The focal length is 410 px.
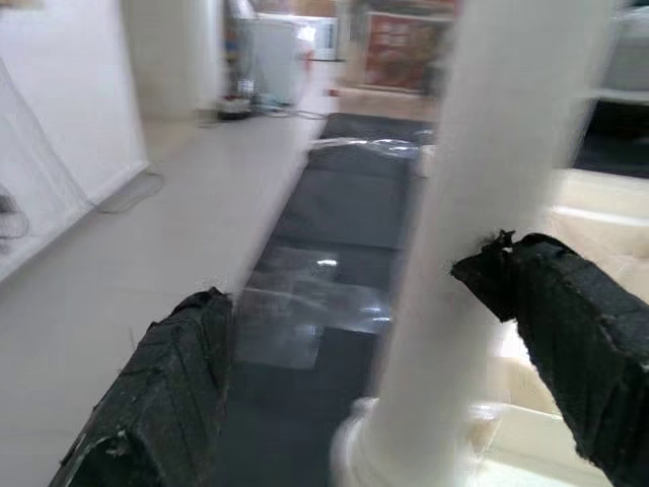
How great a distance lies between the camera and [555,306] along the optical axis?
77 millimetres

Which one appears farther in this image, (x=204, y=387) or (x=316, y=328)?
(x=316, y=328)

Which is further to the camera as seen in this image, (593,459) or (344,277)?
(344,277)

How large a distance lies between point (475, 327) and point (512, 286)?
0.072 feet

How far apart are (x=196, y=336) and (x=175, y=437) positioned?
2.0cm

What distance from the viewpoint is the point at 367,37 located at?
1122 millimetres

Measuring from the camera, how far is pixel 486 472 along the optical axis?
207mm

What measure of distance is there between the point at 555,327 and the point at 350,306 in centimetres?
26.8

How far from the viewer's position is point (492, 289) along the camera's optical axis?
9.3 cm

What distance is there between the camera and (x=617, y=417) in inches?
2.52

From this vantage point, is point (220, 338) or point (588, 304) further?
point (220, 338)

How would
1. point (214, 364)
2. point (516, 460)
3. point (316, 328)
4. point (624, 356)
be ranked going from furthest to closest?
1. point (316, 328)
2. point (516, 460)
3. point (214, 364)
4. point (624, 356)

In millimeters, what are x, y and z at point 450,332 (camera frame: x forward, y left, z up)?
(111, -33, -26)

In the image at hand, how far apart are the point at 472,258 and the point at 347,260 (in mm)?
306

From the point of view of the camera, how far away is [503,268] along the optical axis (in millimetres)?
93

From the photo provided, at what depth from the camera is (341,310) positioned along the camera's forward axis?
33.4 centimetres

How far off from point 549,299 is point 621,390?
0.020 meters

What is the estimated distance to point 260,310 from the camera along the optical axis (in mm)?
327

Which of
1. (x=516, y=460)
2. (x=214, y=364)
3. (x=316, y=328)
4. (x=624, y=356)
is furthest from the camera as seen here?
(x=316, y=328)

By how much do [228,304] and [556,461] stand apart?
0.639ft

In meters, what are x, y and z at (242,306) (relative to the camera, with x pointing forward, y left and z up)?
(0.331, 0.067, -0.056)

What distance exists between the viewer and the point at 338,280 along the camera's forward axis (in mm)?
371

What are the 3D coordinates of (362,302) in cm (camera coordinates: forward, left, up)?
(34.5, -3.0, -5.5)
